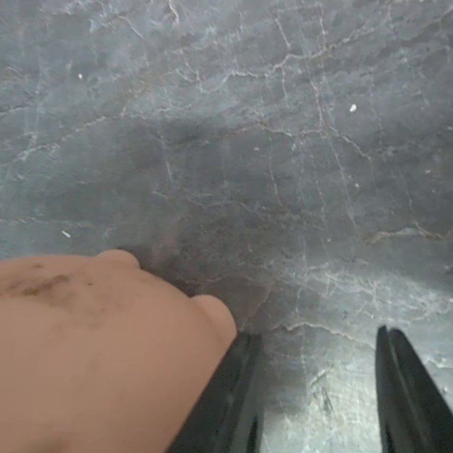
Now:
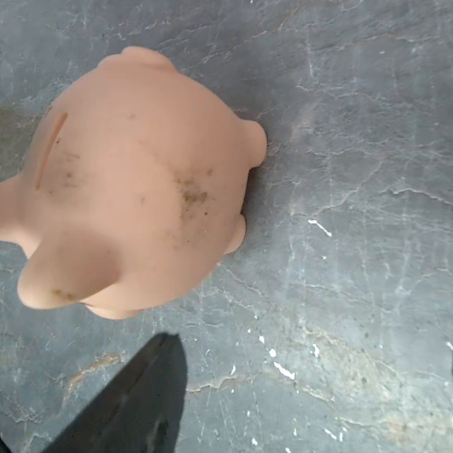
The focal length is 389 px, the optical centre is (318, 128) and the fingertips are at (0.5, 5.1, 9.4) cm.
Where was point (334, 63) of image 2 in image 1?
[197, 162]
